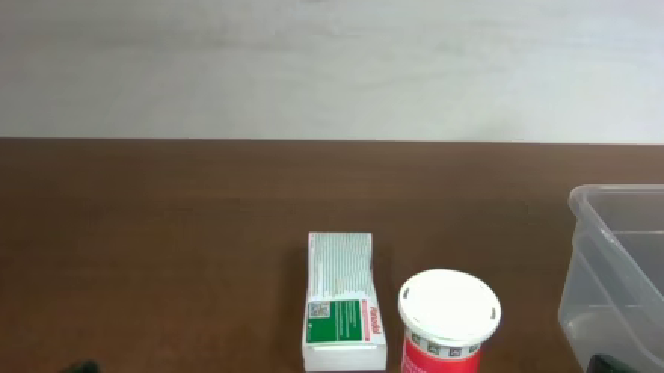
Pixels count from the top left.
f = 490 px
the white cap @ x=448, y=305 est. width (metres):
0.034
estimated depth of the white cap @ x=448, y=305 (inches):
6.4
